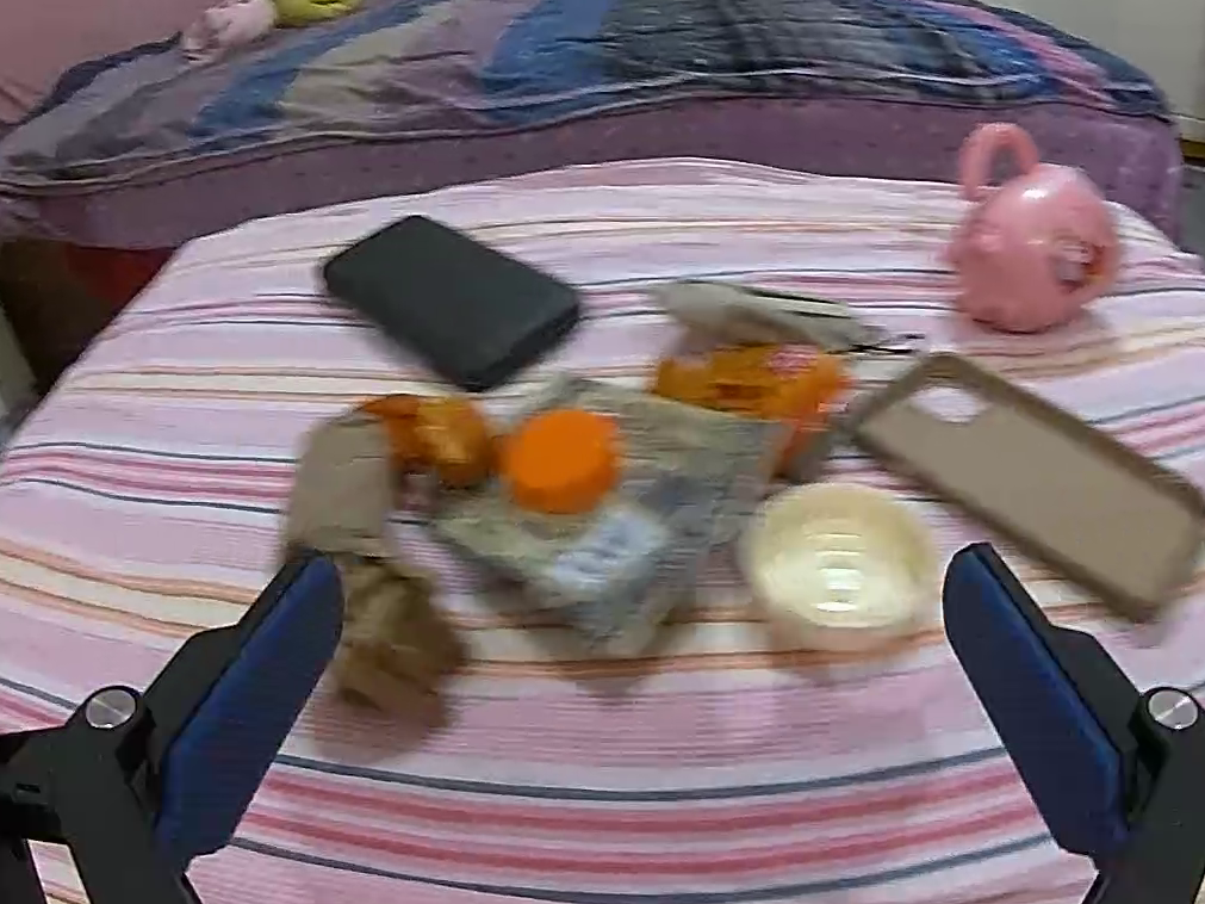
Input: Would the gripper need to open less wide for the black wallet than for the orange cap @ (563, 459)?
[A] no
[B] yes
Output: [A]
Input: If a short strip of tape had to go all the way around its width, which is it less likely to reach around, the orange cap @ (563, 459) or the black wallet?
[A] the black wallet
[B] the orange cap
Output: [A]
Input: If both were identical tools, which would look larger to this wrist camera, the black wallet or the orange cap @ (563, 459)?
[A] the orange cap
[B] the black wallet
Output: [A]
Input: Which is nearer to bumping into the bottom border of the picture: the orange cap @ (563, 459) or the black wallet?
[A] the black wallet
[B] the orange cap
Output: [B]
